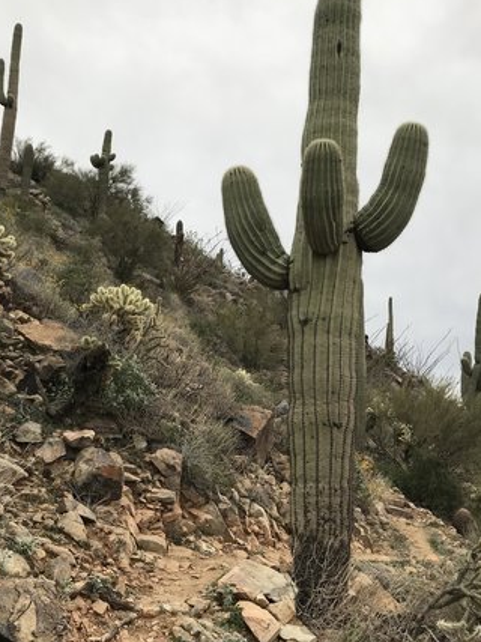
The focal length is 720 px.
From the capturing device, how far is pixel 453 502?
482 inches

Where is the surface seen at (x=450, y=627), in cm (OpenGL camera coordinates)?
(139, -203, -467)

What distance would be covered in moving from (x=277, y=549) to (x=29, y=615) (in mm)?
3554

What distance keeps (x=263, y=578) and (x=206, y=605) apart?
585 mm

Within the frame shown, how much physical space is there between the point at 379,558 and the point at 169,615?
12.7ft

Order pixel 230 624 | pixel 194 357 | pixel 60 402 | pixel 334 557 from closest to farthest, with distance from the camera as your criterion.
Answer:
pixel 230 624 < pixel 334 557 < pixel 60 402 < pixel 194 357

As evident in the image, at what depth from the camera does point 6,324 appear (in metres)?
7.02

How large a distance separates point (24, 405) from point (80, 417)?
517 millimetres

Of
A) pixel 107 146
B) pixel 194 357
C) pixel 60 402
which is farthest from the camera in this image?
pixel 107 146

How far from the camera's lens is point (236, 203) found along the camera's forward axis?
665 cm

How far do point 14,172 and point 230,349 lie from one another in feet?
37.3

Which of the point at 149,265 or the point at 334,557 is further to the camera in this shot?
the point at 149,265

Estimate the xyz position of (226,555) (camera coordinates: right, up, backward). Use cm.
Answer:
(-12, -197, -591)

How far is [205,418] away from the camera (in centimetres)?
762

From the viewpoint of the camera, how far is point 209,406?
799 centimetres

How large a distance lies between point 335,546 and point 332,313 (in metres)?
1.81

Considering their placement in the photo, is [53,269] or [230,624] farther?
[53,269]

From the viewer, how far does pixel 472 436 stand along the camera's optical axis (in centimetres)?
1399

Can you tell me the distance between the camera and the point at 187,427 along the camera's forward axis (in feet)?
23.9

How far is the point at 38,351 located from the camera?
6880 mm

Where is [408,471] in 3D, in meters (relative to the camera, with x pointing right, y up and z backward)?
(2.99, -2.68, -12.73)

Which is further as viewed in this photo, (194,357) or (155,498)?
(194,357)

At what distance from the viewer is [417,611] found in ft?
17.0
